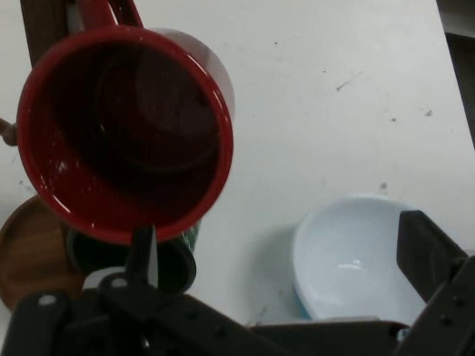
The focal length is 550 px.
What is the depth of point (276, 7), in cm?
72.4
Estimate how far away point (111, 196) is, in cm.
28.2
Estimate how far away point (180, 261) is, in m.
0.356
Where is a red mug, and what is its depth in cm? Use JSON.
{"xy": [124, 133], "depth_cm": 31.1}
